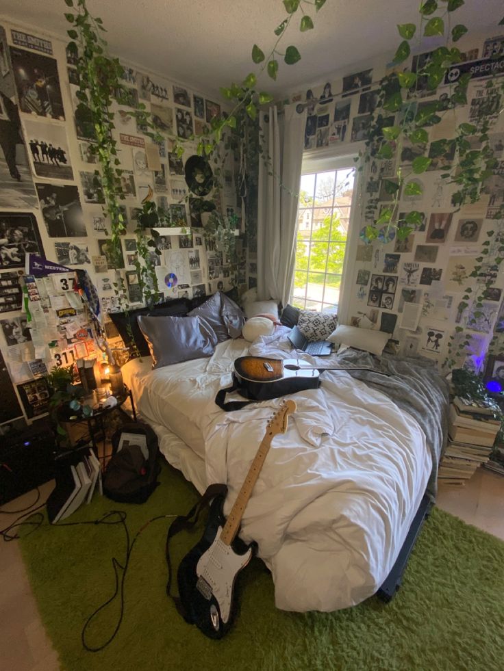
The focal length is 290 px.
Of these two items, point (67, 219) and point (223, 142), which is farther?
point (223, 142)

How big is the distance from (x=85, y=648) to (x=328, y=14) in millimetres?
2914

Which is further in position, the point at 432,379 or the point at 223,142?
the point at 223,142

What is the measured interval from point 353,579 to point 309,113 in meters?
2.77

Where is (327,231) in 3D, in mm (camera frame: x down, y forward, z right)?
(-873, 2393, 634)

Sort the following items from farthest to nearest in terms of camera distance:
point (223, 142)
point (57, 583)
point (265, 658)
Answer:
point (223, 142) > point (57, 583) > point (265, 658)

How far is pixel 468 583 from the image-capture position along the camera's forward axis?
1.21 meters

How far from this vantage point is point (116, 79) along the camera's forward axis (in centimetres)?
169

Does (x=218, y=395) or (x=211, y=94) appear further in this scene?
(x=211, y=94)

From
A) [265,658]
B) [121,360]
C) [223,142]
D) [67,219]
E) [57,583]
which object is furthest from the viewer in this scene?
[223,142]

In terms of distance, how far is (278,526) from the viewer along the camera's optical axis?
1.00 meters

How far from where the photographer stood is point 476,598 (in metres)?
1.16

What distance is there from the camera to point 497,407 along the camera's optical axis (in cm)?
164

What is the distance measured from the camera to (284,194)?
7.86 ft

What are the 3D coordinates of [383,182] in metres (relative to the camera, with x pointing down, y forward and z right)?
(-1.04, 1.94, 0.89)

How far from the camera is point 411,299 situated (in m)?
2.00

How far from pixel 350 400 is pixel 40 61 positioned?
2.42 meters

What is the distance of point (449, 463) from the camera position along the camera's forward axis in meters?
1.68

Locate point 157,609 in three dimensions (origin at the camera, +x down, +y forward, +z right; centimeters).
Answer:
(109, 113, -37)

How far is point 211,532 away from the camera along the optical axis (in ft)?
3.79

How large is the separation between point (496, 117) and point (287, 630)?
2.61 metres

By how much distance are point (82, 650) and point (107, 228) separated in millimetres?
2071

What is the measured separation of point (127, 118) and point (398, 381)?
2375 mm
